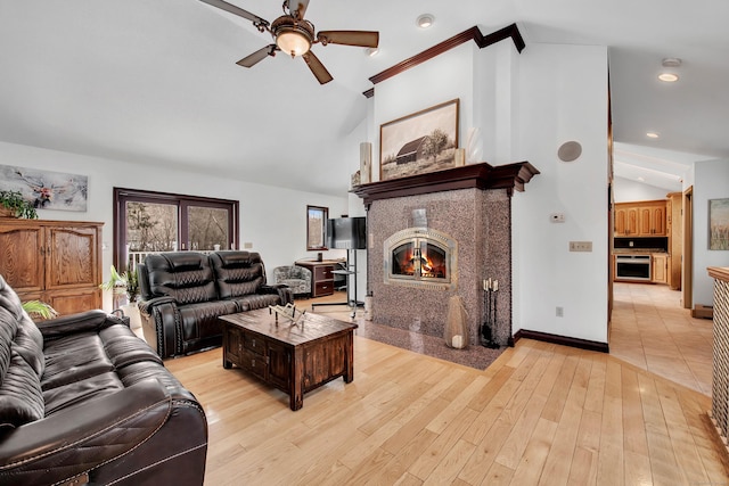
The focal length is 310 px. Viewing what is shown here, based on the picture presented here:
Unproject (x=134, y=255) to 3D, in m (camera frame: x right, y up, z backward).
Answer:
(-3.79, -0.21, -5.12)

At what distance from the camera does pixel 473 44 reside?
3574 mm

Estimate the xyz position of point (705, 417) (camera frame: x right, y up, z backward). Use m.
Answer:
(2.33, -1.19, -2.12)

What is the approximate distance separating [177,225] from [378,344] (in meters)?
4.32

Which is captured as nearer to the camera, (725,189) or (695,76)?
(695,76)

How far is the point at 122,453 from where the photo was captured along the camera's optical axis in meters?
1.06

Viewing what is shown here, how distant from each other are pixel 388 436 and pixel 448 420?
0.46 metres

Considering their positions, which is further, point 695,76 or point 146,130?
point 146,130

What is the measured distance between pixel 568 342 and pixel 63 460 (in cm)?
418

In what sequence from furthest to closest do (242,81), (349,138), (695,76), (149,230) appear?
(349,138) > (149,230) > (242,81) > (695,76)

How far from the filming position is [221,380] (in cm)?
274

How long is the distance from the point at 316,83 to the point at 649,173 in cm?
803

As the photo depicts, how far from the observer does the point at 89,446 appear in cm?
98

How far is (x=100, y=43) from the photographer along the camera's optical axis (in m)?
3.26

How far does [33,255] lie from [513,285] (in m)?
5.77

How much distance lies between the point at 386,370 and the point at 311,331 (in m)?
0.90

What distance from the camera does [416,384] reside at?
2672 millimetres

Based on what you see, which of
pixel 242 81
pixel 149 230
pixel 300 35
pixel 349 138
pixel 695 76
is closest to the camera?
pixel 300 35

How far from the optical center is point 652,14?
8.43 feet

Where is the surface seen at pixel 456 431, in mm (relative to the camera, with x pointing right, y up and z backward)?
(595, -1226, -2012)

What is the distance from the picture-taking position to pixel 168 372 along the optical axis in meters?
1.84

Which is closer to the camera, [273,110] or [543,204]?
[543,204]

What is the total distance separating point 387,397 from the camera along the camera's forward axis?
2443 millimetres
